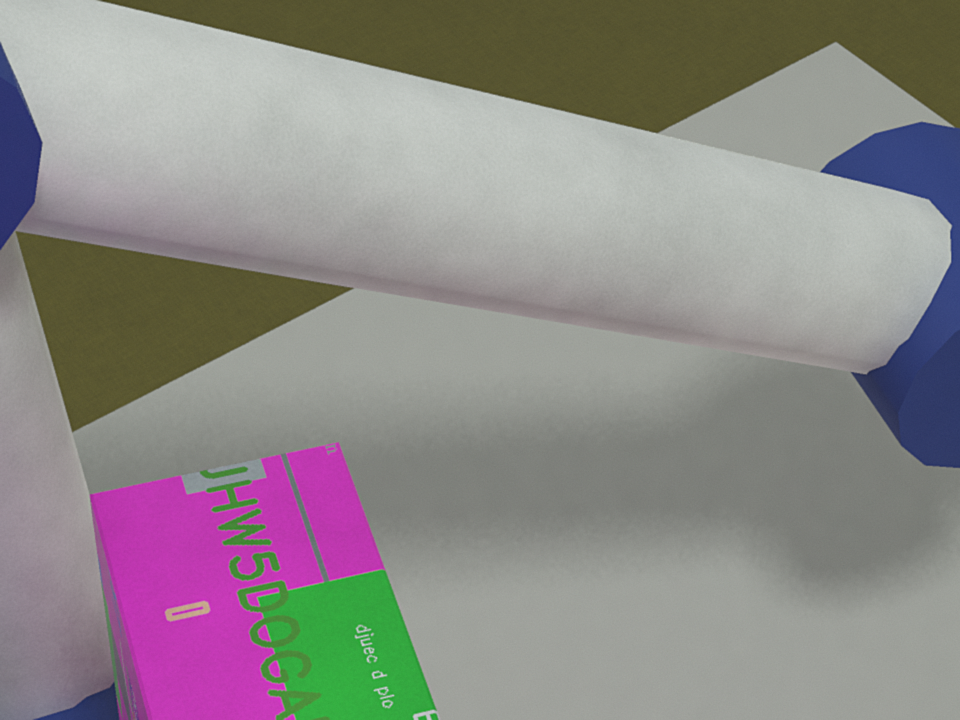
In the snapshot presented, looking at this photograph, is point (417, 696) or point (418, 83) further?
point (418, 83)

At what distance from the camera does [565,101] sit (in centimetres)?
238.4

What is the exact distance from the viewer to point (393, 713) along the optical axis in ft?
1.670

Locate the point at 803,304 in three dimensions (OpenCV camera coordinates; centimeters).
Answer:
(9.2, -1.6, 68.1)

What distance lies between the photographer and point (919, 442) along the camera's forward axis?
0.731 meters

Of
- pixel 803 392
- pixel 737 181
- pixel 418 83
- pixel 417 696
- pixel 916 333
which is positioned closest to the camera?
pixel 417 696

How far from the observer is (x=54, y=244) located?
2.218 meters

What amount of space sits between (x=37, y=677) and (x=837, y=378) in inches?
17.43

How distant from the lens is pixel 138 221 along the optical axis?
22.09 inches

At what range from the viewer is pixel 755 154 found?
1099mm

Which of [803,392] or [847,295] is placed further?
[803,392]

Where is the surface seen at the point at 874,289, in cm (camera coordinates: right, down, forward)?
(11.4, -2.0, 69.3)

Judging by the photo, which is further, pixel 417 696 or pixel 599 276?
pixel 599 276

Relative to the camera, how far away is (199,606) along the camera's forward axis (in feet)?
1.731

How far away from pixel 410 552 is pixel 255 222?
0.370 metres

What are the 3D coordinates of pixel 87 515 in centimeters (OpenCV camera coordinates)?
(-10.6, 4.2, 64.5)

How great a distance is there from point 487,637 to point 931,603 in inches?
6.74

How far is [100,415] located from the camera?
6.788ft

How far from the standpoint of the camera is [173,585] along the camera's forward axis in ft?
1.744

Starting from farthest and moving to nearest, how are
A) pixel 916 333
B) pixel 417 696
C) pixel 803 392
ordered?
pixel 803 392
pixel 916 333
pixel 417 696

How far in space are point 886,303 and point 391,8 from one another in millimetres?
1829

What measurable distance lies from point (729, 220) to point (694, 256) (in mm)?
16
